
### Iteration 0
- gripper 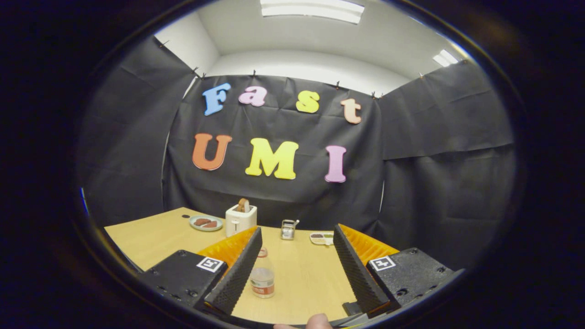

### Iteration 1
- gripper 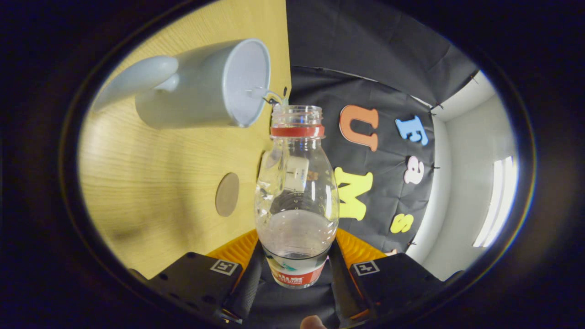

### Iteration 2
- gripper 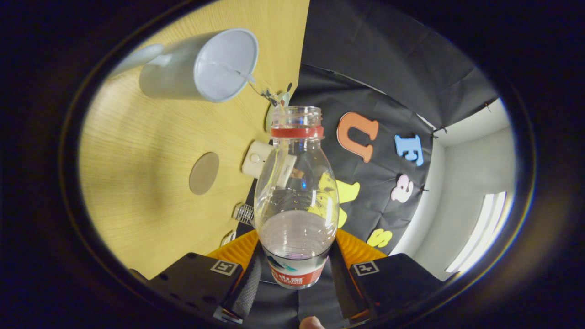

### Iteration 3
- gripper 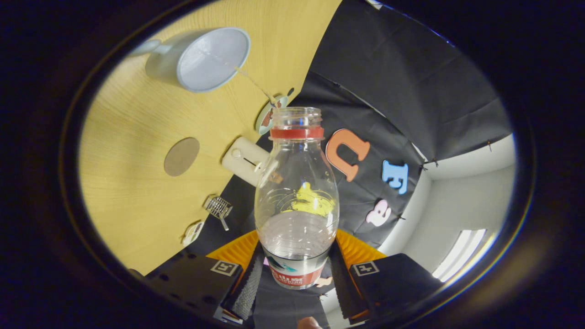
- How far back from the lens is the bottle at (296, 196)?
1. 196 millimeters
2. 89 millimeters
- 2
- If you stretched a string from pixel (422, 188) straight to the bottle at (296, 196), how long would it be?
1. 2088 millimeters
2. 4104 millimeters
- 1
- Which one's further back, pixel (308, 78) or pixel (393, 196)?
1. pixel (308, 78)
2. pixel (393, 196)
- 2
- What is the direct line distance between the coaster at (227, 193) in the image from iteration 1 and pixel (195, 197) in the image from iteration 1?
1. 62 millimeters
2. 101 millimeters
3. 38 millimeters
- 2
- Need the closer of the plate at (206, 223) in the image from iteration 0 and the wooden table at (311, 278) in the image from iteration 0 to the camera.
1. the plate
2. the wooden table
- 2
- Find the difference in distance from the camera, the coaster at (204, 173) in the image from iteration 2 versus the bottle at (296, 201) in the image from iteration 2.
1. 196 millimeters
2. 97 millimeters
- 1
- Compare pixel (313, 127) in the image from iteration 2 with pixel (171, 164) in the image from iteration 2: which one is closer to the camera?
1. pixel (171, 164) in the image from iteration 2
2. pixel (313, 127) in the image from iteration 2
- 2
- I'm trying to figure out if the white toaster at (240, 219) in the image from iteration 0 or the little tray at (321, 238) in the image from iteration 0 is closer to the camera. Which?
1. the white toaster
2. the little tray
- 1
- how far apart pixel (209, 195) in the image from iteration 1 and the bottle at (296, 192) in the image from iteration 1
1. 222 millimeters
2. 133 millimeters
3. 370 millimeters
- 1
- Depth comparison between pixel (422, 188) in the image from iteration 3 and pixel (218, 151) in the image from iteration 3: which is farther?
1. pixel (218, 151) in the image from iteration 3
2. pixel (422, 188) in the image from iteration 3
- 2
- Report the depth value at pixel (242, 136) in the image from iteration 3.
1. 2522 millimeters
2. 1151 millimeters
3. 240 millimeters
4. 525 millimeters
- 4
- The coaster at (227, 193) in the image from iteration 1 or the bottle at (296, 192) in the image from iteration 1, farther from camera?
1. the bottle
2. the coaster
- 2
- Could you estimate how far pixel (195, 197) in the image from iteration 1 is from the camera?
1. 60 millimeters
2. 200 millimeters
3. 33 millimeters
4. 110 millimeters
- 2
